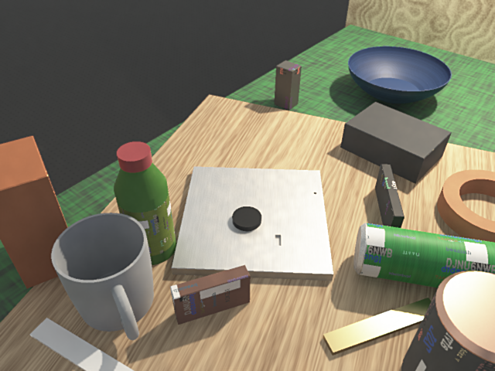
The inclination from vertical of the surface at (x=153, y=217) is 0 degrees.
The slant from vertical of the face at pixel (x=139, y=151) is 90 degrees.
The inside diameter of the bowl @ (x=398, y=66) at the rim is 161 mm.
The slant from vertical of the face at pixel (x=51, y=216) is 0 degrees.
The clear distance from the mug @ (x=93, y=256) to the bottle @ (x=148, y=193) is 6 mm.
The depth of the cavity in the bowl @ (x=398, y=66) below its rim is 42 mm.
